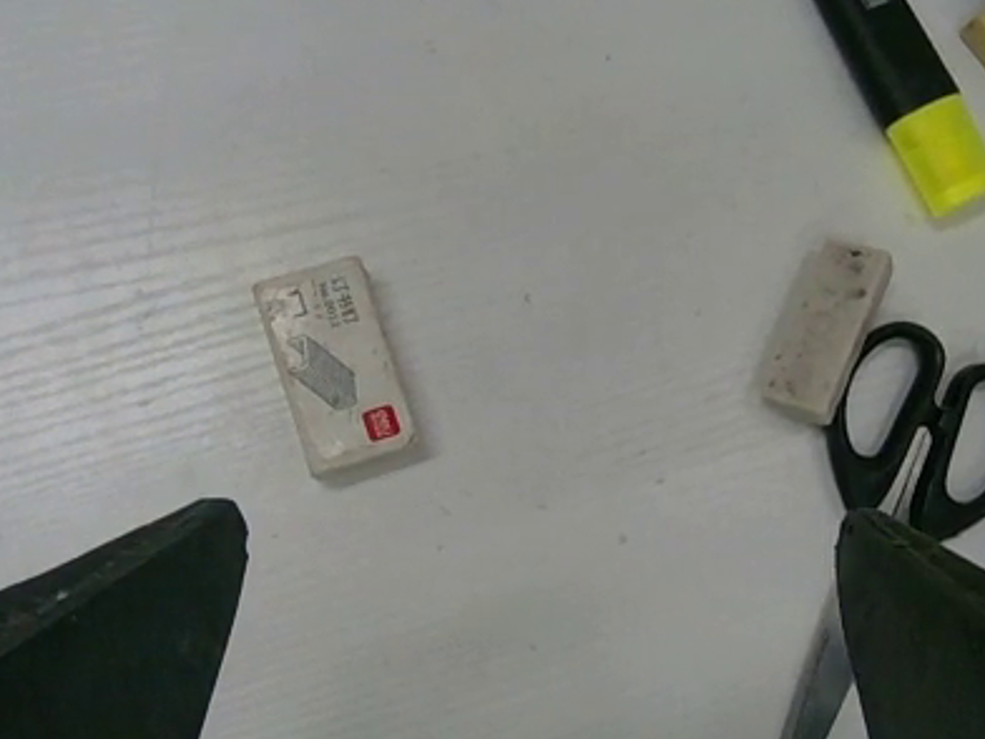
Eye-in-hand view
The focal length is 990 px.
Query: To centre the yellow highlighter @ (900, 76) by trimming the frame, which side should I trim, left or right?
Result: left
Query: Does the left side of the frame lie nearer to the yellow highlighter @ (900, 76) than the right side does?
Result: no
